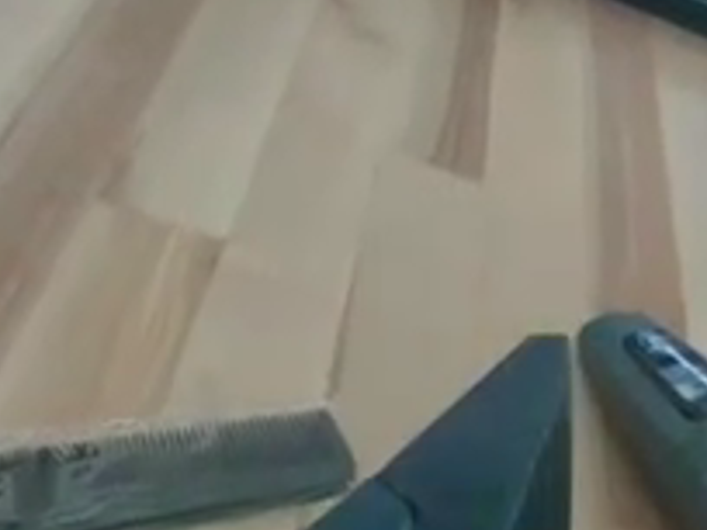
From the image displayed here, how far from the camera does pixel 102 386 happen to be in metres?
0.34

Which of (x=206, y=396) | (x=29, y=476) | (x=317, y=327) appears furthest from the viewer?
(x=317, y=327)

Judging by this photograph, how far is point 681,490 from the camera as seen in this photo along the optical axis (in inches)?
13.53

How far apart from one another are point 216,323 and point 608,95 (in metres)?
0.27

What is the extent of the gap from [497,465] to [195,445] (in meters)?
0.26

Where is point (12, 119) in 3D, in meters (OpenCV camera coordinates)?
(-0.112, -0.050, 0.406)

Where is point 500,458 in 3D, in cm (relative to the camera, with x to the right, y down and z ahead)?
(1.0, 1.3, 7.7)

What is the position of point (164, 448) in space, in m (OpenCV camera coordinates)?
(-0.049, 0.049, 0.329)

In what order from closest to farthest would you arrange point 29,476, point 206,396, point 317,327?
1. point 29,476
2. point 206,396
3. point 317,327

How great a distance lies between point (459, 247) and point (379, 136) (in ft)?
0.21

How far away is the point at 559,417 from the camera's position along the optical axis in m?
0.09

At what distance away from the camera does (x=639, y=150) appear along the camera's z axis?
0.52 meters

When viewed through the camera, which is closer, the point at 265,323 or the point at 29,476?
the point at 29,476

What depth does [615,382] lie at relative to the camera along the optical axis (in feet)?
1.23

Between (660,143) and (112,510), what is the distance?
324 millimetres

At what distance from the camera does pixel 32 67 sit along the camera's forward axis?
1.404ft

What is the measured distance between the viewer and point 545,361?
0.320ft

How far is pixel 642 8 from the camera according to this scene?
63.0 cm

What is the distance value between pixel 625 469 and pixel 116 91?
8.97 inches

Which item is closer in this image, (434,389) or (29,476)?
(29,476)

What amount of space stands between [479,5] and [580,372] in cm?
24.3

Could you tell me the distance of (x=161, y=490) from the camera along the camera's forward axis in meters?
0.32
